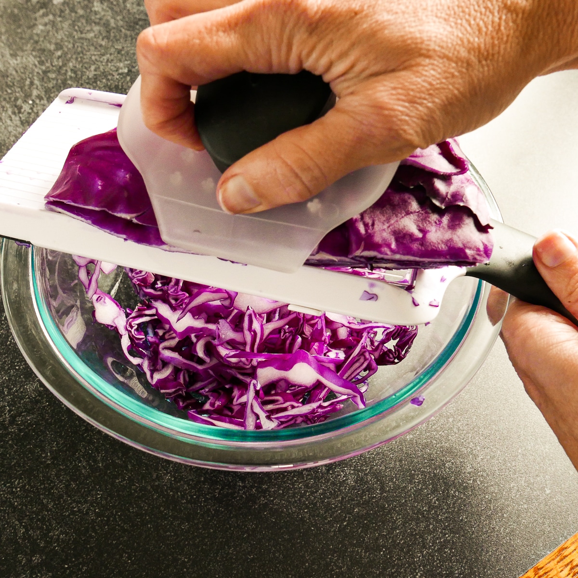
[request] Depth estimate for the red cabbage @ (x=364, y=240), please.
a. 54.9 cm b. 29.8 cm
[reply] b.
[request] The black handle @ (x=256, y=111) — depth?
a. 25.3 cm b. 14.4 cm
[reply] a.
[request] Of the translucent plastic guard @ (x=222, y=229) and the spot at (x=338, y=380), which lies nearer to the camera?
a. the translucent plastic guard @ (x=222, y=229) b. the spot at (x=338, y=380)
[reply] a.
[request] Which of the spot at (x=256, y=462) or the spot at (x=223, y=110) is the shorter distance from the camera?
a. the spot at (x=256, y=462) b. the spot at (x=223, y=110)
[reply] b.
